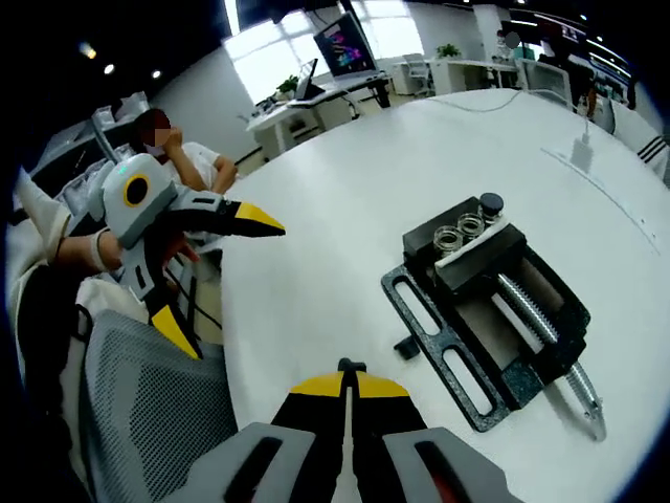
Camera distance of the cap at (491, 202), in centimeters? ~12.8 centimeters
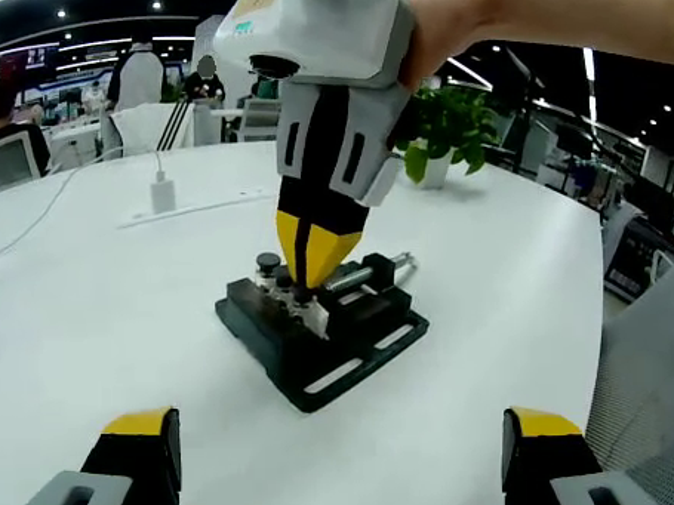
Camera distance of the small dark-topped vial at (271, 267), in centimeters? ~22.6 centimeters
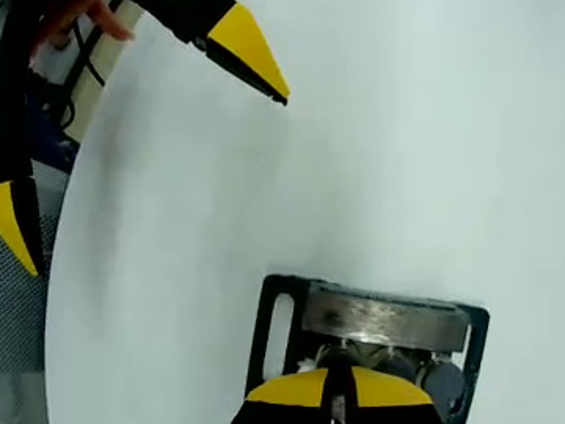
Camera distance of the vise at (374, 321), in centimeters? ~14.1 centimeters
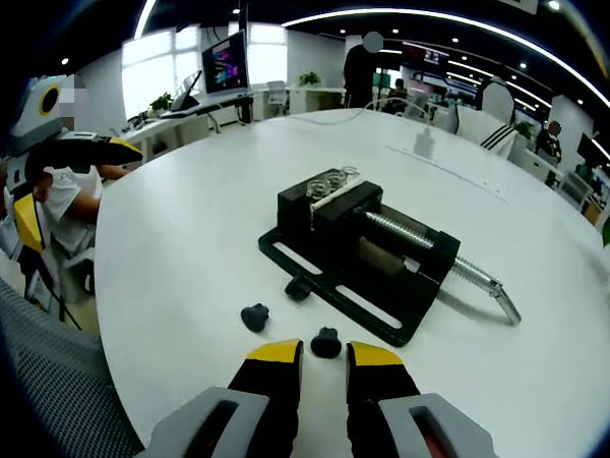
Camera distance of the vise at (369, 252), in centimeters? ~15.5 centimeters
